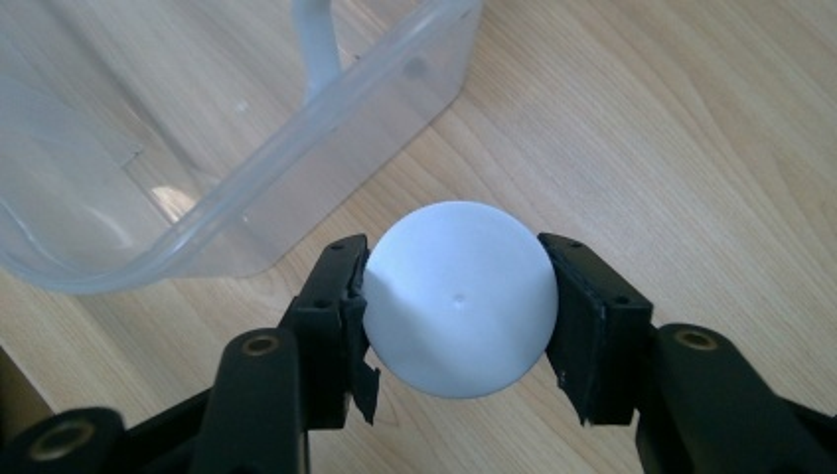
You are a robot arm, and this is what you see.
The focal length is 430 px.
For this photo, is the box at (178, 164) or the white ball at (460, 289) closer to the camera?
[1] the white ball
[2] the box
[1]
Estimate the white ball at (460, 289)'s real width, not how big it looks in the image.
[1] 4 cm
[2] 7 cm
[1]
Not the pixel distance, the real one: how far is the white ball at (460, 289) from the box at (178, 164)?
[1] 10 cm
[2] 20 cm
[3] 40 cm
[2]
